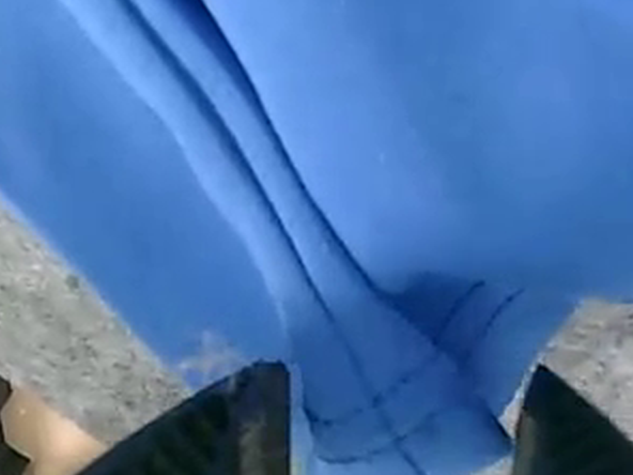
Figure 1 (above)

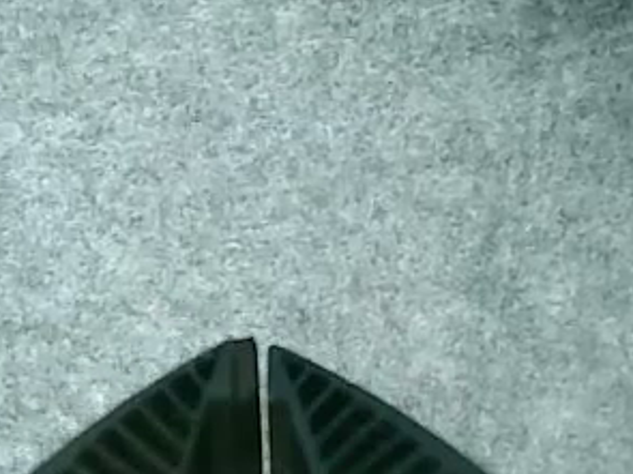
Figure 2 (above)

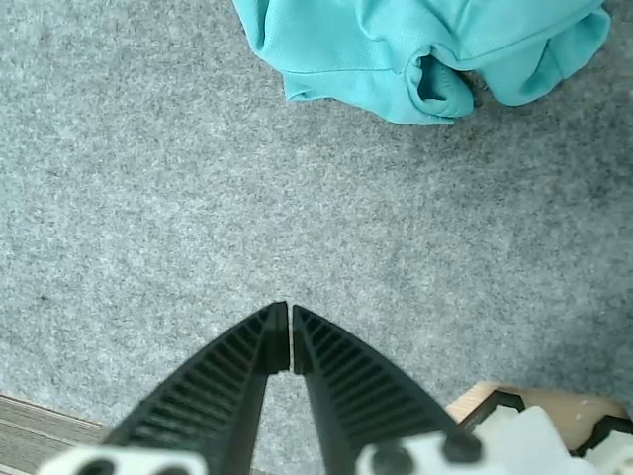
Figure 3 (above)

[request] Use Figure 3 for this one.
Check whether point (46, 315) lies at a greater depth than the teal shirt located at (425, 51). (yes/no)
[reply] Yes
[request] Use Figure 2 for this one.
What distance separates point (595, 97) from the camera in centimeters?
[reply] 22.5
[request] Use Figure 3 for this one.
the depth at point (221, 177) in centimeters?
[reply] 25.1
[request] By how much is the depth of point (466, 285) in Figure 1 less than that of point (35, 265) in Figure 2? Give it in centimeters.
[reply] 13.8
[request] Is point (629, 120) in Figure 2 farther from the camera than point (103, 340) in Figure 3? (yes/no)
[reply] No
